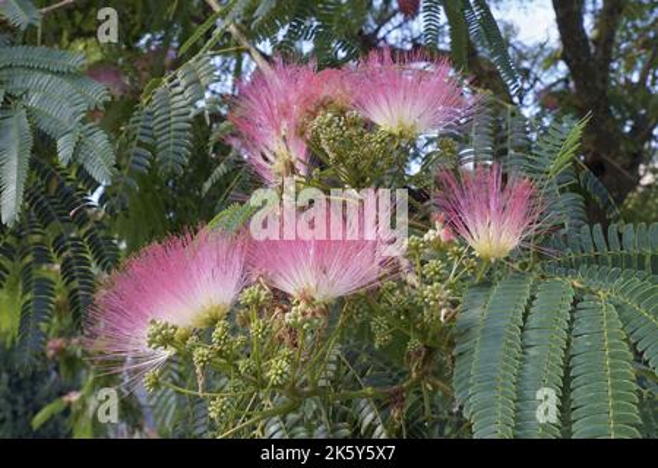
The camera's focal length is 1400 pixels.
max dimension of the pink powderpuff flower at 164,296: 0.08 meters
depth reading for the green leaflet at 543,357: 0.51 meters
